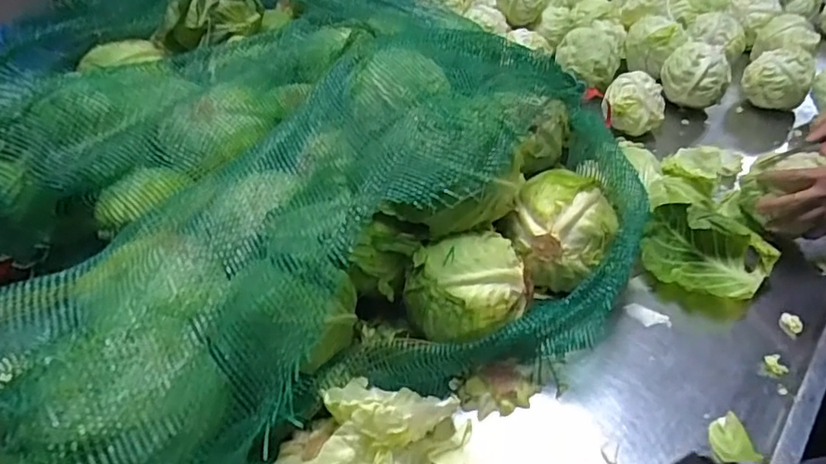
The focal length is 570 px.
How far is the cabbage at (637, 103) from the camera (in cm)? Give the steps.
Edge pixels: (633, 71), (633, 137)
Physical size ≈ 11.2 cm
Size in pixels = 137 − 71 = 66 px
Depth = focal length × physical size ÷ size in pixels = 570 × 11.2 ÷ 66 = 96.7 cm
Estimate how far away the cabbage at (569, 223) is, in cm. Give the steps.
Edge pixels: (562, 169), (562, 293)
Physical size ≈ 14.1 cm
Size in pixels = 293 − 169 = 124 px
Depth = focal length × physical size ÷ size in pixels = 570 × 14.1 ÷ 124 = 64.8 cm
